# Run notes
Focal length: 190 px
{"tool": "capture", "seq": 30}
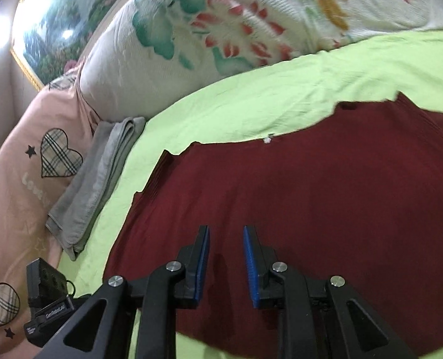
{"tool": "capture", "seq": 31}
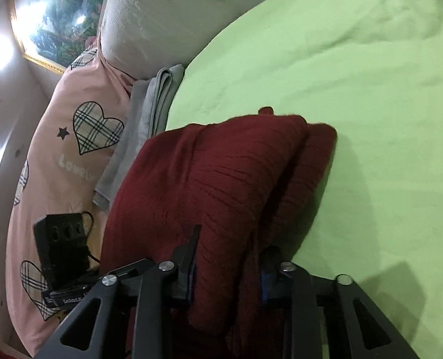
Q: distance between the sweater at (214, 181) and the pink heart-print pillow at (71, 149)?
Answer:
Around 0.622 meters, point to point.
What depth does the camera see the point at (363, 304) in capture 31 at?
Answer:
Roughly 0.051 meters from the viewpoint.
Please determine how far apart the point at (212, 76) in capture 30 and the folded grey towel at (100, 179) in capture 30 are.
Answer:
Somewhere around 0.433 meters.
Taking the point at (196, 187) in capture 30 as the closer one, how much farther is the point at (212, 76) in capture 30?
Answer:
Around 0.217 meters deeper.
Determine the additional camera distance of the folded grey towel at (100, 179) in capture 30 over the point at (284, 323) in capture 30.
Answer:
About 0.446 meters further away.
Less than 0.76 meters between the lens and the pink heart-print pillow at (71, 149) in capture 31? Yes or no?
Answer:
yes
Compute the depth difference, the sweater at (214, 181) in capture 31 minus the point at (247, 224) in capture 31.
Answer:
The gap is 0.022 meters.
